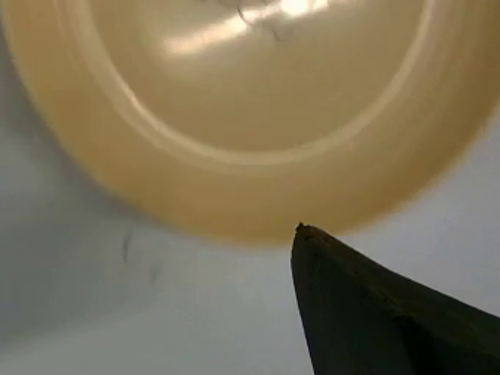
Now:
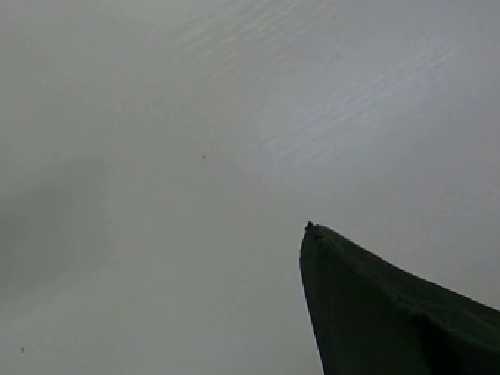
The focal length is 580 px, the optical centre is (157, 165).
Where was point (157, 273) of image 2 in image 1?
out of view
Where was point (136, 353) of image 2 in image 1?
out of view
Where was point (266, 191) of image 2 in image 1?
out of view
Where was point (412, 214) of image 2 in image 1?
out of view
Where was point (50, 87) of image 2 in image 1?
out of view
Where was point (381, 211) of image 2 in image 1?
out of view
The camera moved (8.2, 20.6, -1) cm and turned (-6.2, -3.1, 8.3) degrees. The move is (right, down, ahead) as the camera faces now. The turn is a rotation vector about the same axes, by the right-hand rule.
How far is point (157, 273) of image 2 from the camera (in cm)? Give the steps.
In image 1: out of view, so can't triangulate
Estimated depth ~ 34.0 cm
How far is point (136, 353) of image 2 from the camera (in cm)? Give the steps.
In image 1: out of view, so can't triangulate
Estimated depth ~ 35.2 cm
